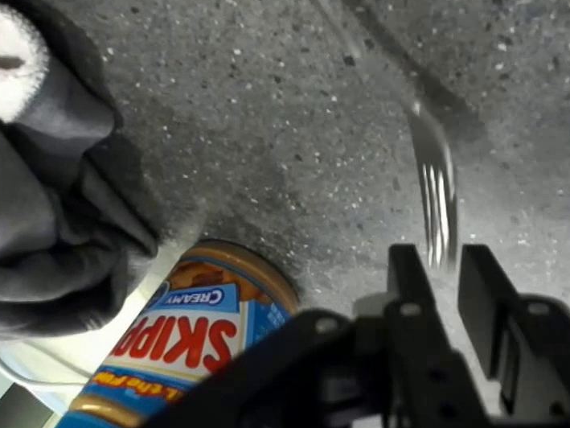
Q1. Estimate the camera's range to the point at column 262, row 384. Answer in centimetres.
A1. 10.1

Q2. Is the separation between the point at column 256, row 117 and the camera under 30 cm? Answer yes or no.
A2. yes

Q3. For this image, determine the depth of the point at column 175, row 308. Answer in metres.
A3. 0.303

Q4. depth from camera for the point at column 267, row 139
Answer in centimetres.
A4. 25.7

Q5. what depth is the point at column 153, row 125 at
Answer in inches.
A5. 11.4

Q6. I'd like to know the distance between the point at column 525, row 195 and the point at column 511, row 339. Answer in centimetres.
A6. 9.9

